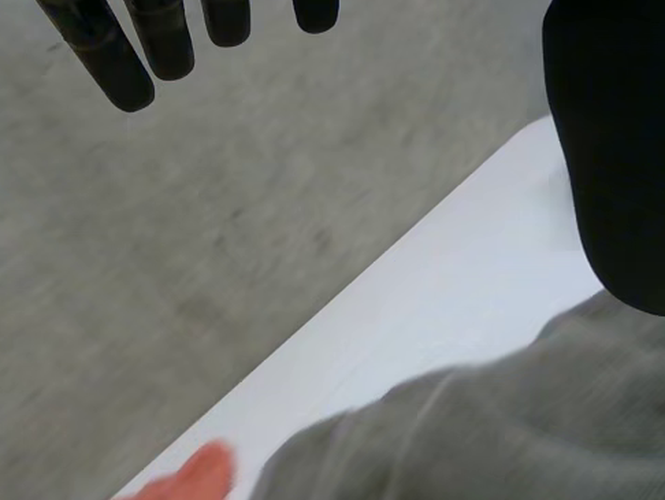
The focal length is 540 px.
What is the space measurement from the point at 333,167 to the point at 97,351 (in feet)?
1.20

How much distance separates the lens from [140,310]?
0.61 meters

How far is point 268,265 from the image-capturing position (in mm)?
680

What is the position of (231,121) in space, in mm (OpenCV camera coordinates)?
(-123, -158, 651)

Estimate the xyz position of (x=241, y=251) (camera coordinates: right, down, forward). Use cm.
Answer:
(-11.2, 0.1, 66.2)

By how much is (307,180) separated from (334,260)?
0.375ft

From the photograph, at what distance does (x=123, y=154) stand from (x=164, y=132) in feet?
0.17

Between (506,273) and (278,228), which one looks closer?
(506,273)

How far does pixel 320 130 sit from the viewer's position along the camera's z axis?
27.96 inches

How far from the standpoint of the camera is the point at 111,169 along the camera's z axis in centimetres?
58.6

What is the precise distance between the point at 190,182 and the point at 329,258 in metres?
0.21

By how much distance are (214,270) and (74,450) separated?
242mm

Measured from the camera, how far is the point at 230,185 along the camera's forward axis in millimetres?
653

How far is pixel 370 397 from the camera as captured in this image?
0.48 metres

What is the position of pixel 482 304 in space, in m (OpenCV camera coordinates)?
(0.138, 0.050, 0.499)

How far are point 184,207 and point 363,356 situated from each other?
27.1 cm

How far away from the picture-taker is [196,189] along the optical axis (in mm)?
632

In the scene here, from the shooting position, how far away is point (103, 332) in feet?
1.93

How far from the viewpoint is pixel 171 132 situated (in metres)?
0.62

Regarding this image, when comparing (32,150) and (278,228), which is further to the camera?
(278,228)
